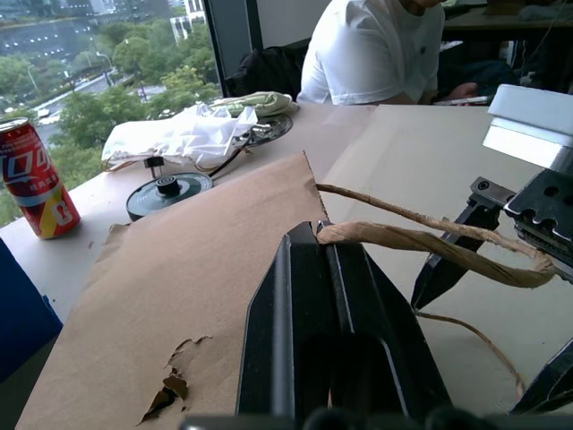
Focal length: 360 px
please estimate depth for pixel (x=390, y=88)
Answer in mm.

842

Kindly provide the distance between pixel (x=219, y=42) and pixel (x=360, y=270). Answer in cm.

109.0

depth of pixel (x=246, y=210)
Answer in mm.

188

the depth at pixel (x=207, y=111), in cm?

66.0

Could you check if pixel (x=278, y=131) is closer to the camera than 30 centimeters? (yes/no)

no

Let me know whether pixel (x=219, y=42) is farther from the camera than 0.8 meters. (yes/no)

yes

